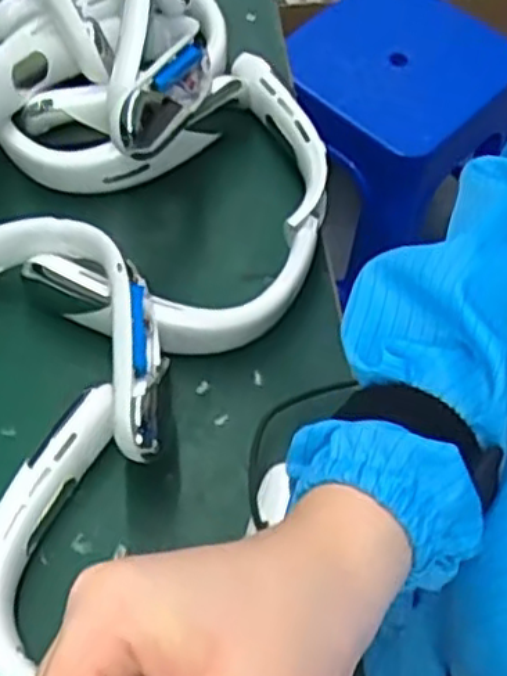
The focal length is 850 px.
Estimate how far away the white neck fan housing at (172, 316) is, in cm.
69.4
